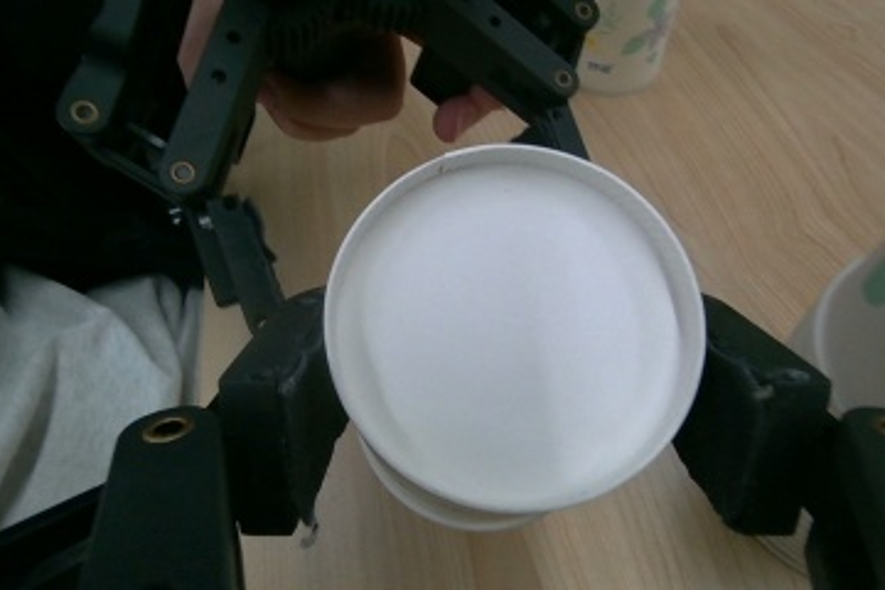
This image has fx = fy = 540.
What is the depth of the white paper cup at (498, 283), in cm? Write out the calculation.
Real size ≈ 5.0 cm
Endpoints: (453, 153), (574, 501)
Apparent size = √((574 - 453)² + (501 - 153)²) = 368 px
Depth = focal length × real size / apparent size = 540 × 5.0 / 368 = 7.3 cm
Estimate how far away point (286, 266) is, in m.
0.298
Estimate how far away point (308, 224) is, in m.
0.313
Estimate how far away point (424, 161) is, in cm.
32.6
